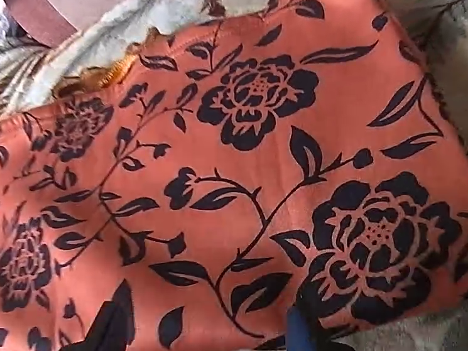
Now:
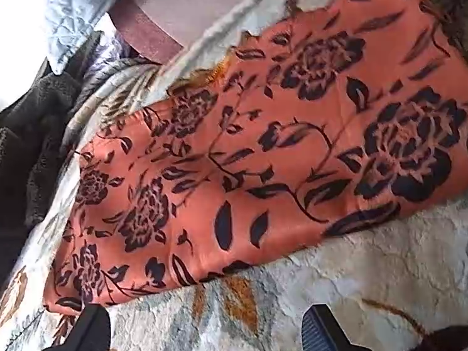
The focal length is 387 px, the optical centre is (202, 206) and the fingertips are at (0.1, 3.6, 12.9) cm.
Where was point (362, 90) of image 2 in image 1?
[312, 149]
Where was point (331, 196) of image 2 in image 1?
[267, 301]
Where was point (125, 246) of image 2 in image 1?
[2, 302]
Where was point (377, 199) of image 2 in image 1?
[331, 320]
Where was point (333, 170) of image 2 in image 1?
[267, 256]
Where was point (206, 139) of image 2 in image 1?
[97, 170]
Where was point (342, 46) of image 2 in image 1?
[286, 78]
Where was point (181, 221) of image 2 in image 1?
[67, 287]
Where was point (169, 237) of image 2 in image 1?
[53, 303]
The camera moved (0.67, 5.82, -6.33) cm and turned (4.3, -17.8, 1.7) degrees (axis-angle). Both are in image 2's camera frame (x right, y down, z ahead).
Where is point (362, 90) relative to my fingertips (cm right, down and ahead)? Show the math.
Same point in image 1: (312, 149)
Lens distortion: too large to triangulate
Depth: about 22.9 cm
Right of the camera: about 10.4 cm
Down from the camera: about -7.6 cm
Offset = (right, down, depth) - fingertips = (10.4, -7.6, 22.9) - (0.1, 3.6, 12.9) = (10.3, -11.2, 10.0) cm
Between the fingers? no
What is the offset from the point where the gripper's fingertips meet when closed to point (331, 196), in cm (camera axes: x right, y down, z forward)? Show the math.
Same point in image 1: (267, 301)
Lens distortion: small
Without the rotation = (267, 301) rotated by (-4.3, 17.8, -1.7) degrees = (409, 341)
Shift in y = 341 - 196 = 145 px
Pixels from centre = 341 - 206 = 135 px
Depth = (focal length * move down - pixels from centre * move ahead) / shift = (387 * 5.82 - 135 * (-6.33)) / 145 = (2252.34 - (-854.55)) / 145 = 3106.89 / 145 = 21.4 cm
Right of the camera: about 7.4 cm
Down from the camera: about -0.6 cm
Offset = (right, down, depth) - fingertips = (7.4, -0.6, 21.4) - (0.1, 3.6, 12.9) = (7.3, -4.2, 8.5) cm
Between the fingers? no
